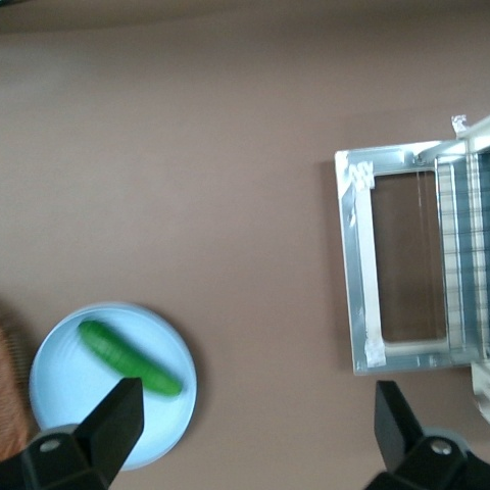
Query: Given the gripper's current pointing direction, how far ahead of the fingertips is the cucumber?
Result: 344 millimetres
Query: If you want to line up with the cucumber, is it a left or a right move?
Result: Left
